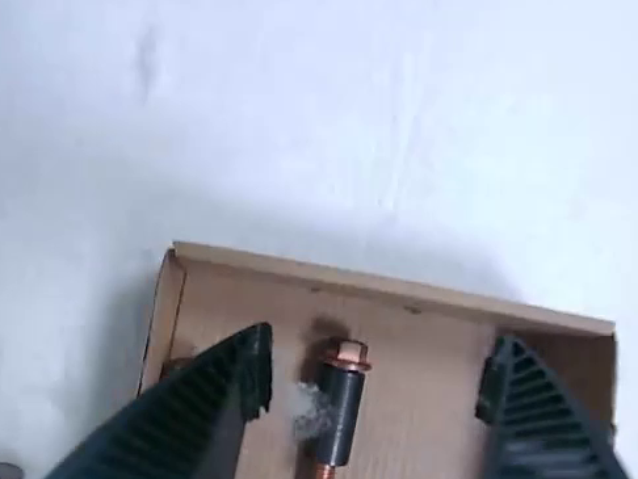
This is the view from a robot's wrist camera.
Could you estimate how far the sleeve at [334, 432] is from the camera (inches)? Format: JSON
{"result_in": 8.8}
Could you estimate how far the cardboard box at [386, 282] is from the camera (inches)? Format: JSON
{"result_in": 7.3}
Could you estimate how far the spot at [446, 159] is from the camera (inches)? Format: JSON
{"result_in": 9.9}
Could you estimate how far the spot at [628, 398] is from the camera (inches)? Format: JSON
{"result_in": 10.1}
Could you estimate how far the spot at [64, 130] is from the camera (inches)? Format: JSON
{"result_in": 9.1}
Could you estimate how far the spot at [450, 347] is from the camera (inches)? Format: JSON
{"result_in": 9.7}
